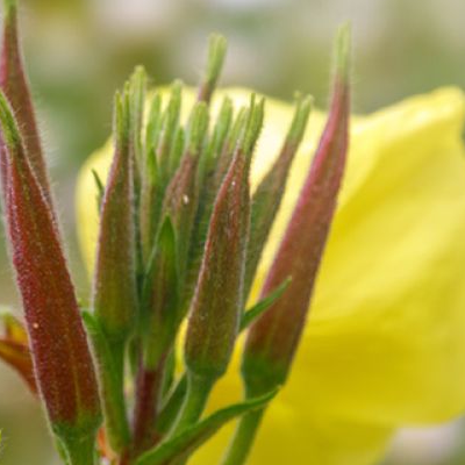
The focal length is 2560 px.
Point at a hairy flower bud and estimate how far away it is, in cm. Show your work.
Location: (302, 247)
Opposite edges: (259, 393), (345, 33)
Span in pixels = √((345 − 259)² + (393 − 33)²) = 370 px
Actual span ≈ 4.2 cm
Distance from the camera = focal length × actual span ÷ span in pixels = 2560 × 4.2 ÷ 370 = 29.1 cm
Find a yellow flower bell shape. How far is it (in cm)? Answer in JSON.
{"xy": [367, 299], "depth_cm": 31.2}
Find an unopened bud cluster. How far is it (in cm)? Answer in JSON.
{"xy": [159, 260], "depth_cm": 27.8}
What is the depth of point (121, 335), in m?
0.28
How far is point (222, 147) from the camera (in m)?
0.28
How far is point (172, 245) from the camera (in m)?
0.28
